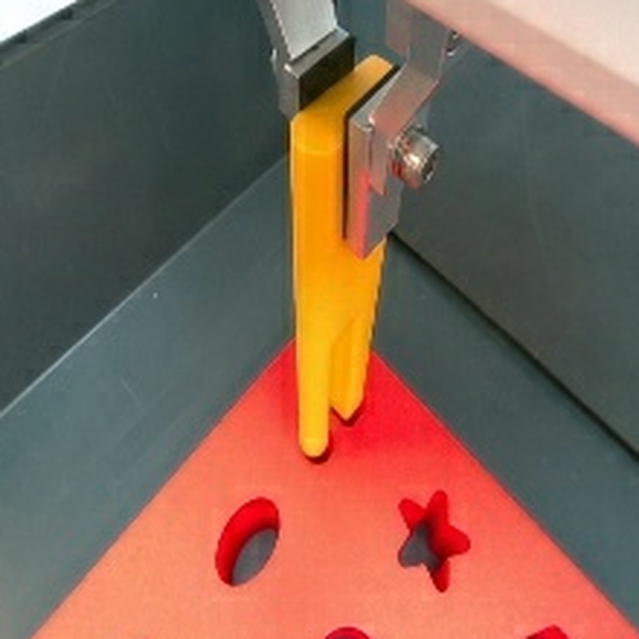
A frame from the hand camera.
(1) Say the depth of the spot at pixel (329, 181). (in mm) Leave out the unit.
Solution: 131
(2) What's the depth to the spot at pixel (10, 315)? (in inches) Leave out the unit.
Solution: 11.8
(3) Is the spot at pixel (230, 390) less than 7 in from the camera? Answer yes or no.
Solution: No
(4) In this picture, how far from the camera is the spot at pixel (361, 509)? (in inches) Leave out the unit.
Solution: 9.5
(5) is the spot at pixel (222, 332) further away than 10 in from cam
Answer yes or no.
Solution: Yes
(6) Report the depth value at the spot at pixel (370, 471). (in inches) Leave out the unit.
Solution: 9.8
